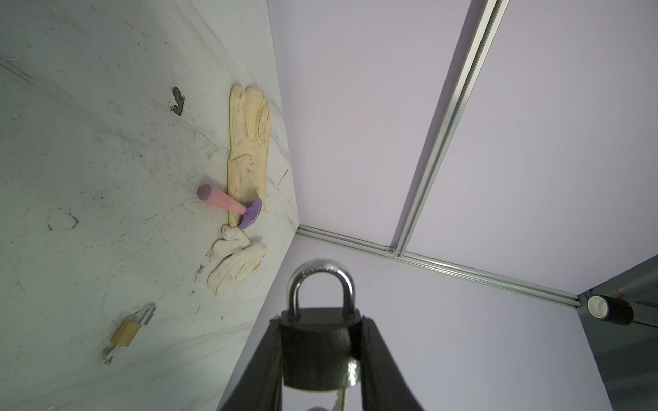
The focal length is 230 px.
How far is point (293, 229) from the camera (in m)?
0.836
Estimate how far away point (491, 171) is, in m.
0.535
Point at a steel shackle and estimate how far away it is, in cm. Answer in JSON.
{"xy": [316, 266], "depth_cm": 9.8}
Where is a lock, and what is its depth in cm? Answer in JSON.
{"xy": [320, 333], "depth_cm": 9.0}
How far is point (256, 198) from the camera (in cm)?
52.3
